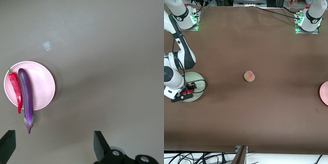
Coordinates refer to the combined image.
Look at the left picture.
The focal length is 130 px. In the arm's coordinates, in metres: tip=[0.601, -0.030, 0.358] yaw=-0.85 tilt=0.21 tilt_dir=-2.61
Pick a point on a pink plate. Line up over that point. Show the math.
Pink plate: pixel (42, 85)
Where the gripper would land: (64, 72)
Offset right in the picture ≈ -0.086 m
Offset up in the picture ≈ -0.050 m
Picture right, in the arm's axes = (cos(yaw), sin(yaw)) = (cos(-0.85), sin(-0.85)) = (0.660, -0.751)
Picture up, in the arm's axes = (-sin(yaw), cos(yaw)) = (0.751, 0.660)
Move = offset right * picture right + offset up * picture up = -0.086 * (0.660, -0.751) + (-0.050) * (0.751, 0.660) = (-0.094, 0.032) m
Target = tip + move = (0.601, -0.030) + (-0.094, 0.032) = (0.507, 0.002) m
Length of the move = sqrt((-0.094)^2 + 0.032^2) = 0.099 m
Already lined up (within 0.02 m)? 0.099 >= 0.02, so no
